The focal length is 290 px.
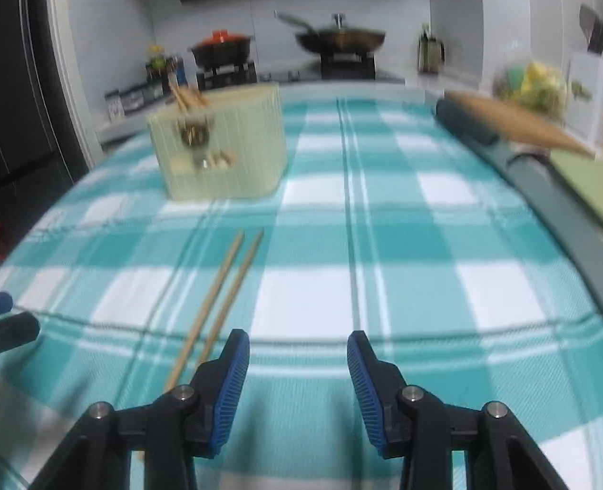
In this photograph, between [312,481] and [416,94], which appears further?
[416,94]

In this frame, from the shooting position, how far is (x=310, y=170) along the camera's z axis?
1.325 ft

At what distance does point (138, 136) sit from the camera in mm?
732

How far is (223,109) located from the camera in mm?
281

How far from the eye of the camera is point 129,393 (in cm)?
16.6

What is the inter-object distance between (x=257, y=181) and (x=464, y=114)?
40.9 centimetres

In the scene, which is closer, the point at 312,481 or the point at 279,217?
the point at 312,481

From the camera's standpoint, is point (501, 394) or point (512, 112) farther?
point (512, 112)

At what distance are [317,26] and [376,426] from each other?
1.355 metres

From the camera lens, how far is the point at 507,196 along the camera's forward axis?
1.058 ft

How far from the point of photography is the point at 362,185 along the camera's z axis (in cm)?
35.9

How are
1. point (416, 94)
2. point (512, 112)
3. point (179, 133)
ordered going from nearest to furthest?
point (179, 133) → point (512, 112) → point (416, 94)

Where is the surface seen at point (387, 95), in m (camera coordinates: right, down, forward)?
(0.226, -0.394, 0.672)

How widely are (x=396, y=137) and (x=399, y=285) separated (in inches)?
14.21

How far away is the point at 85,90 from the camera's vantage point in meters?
0.654

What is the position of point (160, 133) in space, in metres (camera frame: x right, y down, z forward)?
(-0.172, -0.138, 0.309)

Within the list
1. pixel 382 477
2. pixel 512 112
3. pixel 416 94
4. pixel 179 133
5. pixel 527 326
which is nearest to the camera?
pixel 382 477

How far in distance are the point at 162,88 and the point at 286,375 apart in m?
1.249

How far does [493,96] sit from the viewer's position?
0.676m

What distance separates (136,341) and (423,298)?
237 millimetres

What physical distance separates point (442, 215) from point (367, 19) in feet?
3.758

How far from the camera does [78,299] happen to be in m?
0.243

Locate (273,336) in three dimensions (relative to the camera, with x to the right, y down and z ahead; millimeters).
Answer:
(-20, 66, 204)
